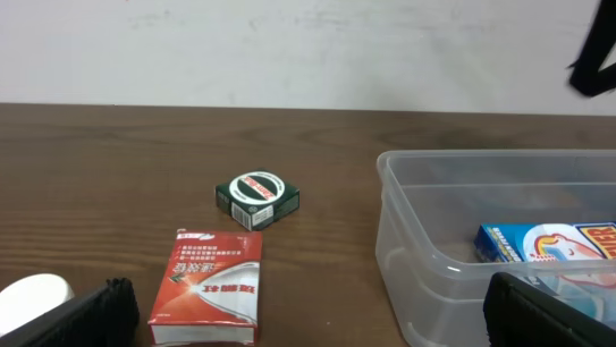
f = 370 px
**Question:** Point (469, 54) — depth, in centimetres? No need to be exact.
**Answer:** 59 centimetres

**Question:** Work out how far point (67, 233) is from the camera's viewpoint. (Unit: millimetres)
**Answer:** 344 millimetres

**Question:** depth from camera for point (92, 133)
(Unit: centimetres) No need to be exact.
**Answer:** 51 centimetres

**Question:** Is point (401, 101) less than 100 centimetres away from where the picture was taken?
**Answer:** yes

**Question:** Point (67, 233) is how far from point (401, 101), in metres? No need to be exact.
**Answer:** 0.51 metres

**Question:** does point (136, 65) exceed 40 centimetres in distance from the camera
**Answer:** yes

